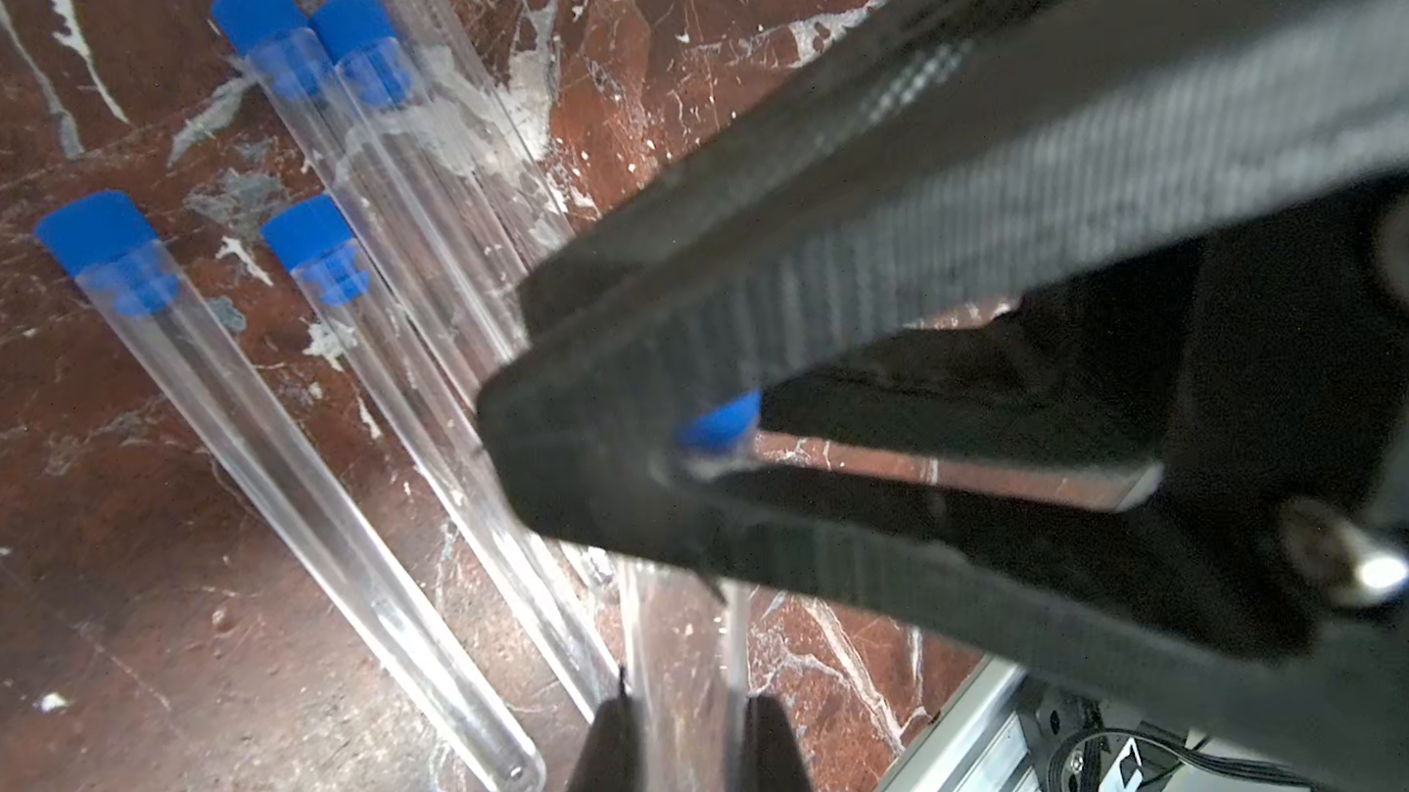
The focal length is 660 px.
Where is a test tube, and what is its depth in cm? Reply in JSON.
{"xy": [100, 238], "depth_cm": 12.2}
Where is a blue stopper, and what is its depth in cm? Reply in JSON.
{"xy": [308, 234], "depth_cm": 13.9}
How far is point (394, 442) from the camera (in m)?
0.16
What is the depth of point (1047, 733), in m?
0.29
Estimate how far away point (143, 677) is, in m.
0.14
